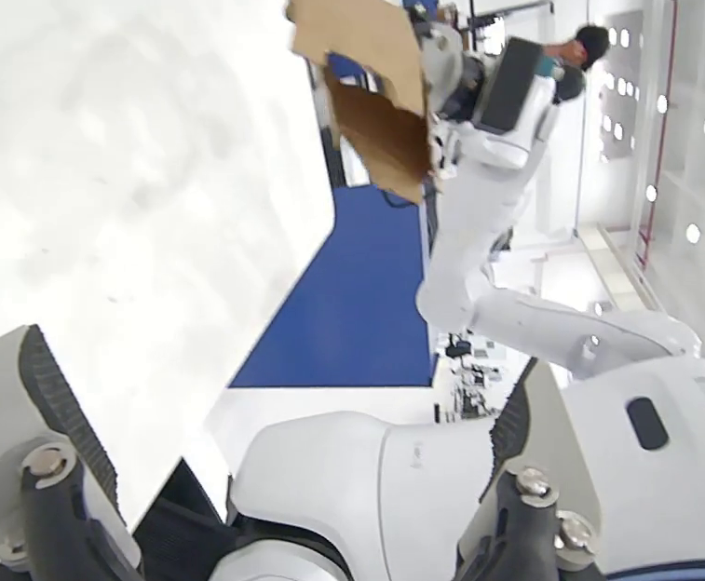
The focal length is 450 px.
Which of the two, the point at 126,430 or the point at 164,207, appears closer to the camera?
the point at 126,430

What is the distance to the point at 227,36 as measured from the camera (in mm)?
551

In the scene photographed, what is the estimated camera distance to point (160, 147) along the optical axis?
0.41m

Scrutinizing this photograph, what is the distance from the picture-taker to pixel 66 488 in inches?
2.72

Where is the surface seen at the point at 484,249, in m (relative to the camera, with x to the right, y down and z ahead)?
(0.180, -0.055, 0.648)

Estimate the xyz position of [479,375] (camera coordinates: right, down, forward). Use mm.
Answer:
(1847, 1252, 6686)

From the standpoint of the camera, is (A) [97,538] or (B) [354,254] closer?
(A) [97,538]

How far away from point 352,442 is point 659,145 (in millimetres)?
8285

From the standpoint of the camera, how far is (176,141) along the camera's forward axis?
0.43m

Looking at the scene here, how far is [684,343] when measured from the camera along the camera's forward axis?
1.924 feet

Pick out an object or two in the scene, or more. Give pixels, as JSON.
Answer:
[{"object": "carton", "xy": [366, 85]}]

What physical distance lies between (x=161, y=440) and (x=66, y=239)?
0.18 m

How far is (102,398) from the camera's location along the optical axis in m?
0.30

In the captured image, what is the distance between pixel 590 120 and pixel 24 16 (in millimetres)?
8107

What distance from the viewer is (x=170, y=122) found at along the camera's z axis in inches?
16.71

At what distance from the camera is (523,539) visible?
0.07m

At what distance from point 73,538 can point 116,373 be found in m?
0.29

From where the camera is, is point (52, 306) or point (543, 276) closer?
point (52, 306)
